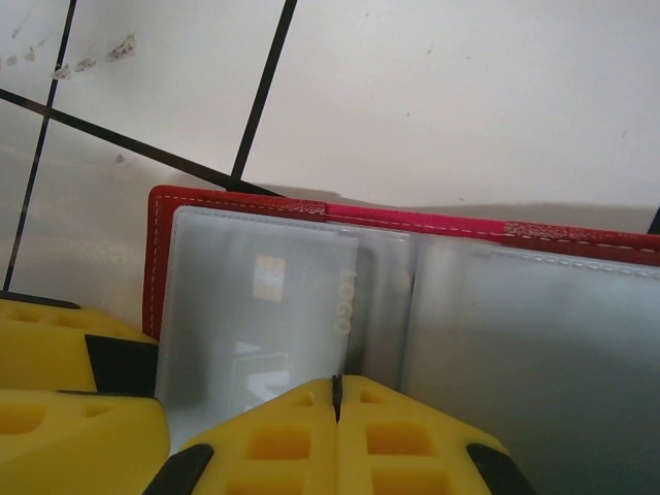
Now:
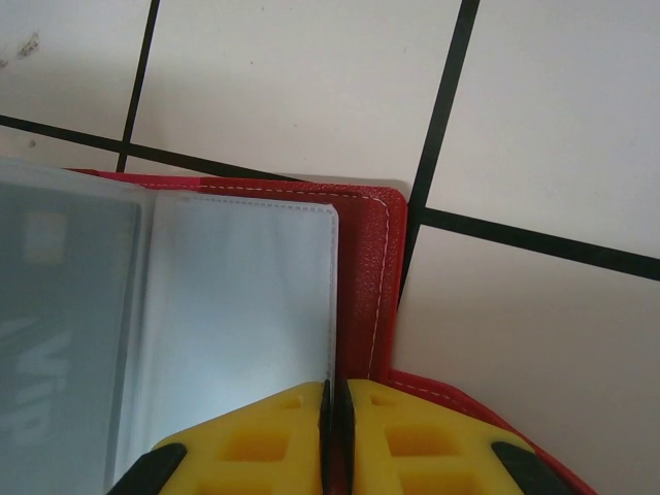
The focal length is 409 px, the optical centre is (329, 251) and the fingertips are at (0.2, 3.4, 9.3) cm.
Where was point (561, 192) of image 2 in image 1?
out of view
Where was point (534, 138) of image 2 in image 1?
out of view
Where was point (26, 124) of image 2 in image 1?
[110, 134]
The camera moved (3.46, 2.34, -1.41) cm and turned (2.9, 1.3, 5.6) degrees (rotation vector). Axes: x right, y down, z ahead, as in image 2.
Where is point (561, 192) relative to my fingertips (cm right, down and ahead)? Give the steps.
Same point in image 1: out of view, so can't triangulate
Estimated depth ≈ 8.0 cm
Right of the camera = (x − centre x) × depth ÷ focal length = (561 − 329) × 8.0 ÷ 409 = 4.5 cm
Down from the camera = (y − centre y) × depth ÷ focal length = (192 − 251) × 8.0 ÷ 409 = -1.2 cm
Offset = (right, down, depth) − fingertips = (4.5, -1.2, 8.0) − (0.2, 3.4, 9.3) = (4.3, -4.6, -1.3) cm
If I closed now, would that point be between the fingertips? no
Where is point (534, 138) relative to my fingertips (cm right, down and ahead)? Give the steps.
Same point in image 1: out of view, so can't triangulate
Estimated depth ≈ 8.3 cm
Right of the camera = (x − centre x) × depth ÷ focal length = (534 − 329) × 8.3 ÷ 409 = 4.2 cm
Down from the camera = (y − centre y) × depth ÷ focal length = (138 − 251) × 8.3 ÷ 409 = -2.3 cm
Offset = (right, down, depth) − fingertips = (4.2, -2.3, 8.3) − (0.2, 3.4, 9.3) = (4.0, -5.7, -1.0) cm
If I closed now, would that point be between the fingertips? no
